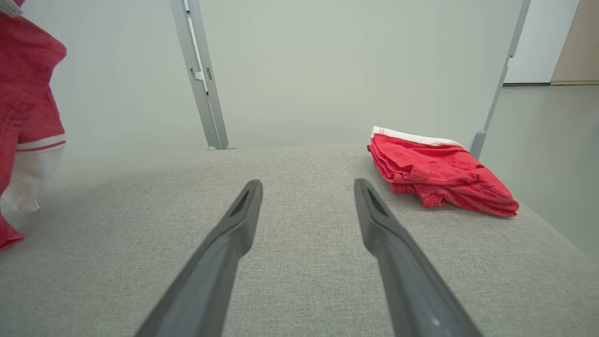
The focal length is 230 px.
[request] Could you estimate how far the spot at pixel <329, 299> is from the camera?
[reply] about 20.5 centimetres
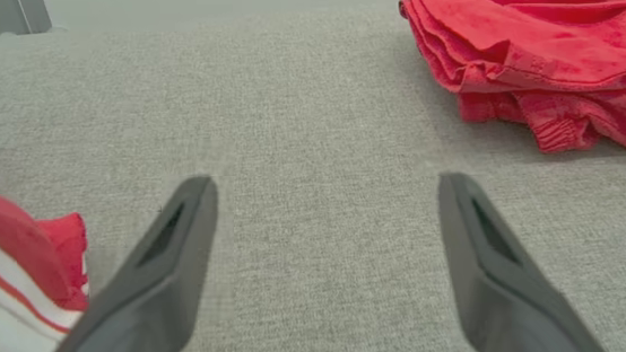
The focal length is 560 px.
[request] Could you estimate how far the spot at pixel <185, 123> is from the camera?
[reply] about 30.9 centimetres
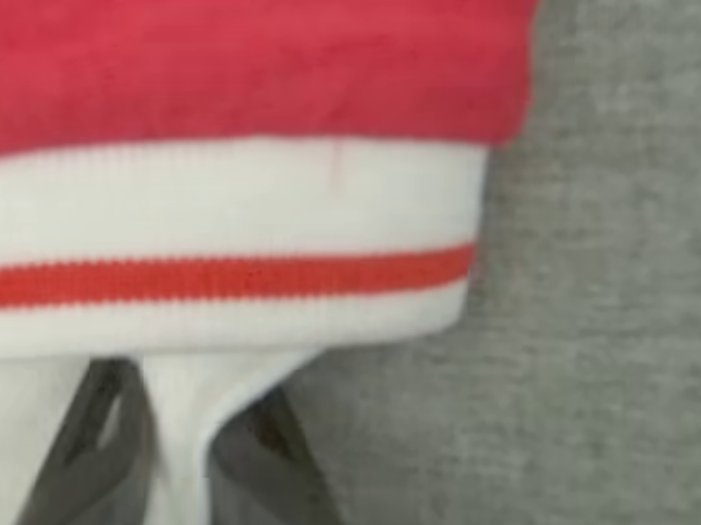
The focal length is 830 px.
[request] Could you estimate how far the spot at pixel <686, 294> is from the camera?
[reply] about 8.8 centimetres
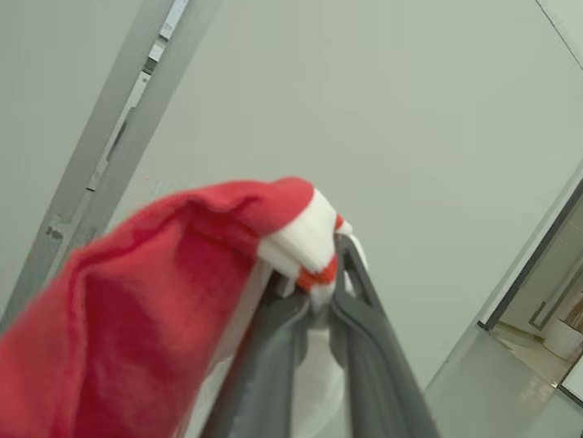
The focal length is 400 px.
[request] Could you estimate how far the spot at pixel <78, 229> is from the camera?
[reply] about 58.7 centimetres
